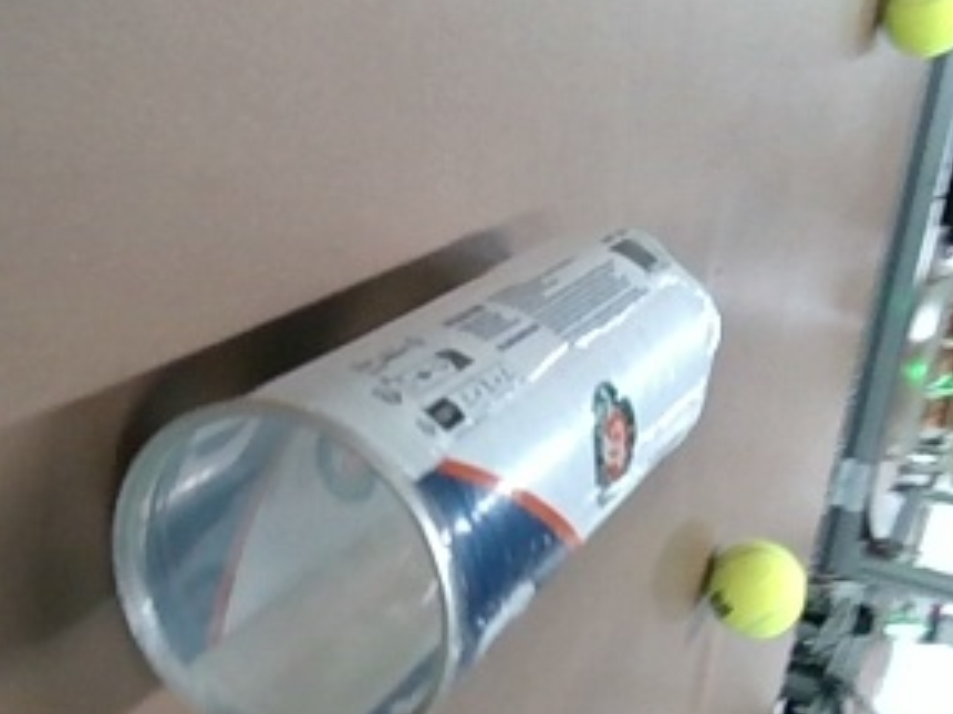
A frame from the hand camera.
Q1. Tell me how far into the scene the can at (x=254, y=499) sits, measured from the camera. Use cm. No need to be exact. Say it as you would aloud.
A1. Twenty-six centimetres

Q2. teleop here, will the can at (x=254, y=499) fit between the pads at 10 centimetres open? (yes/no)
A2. Yes

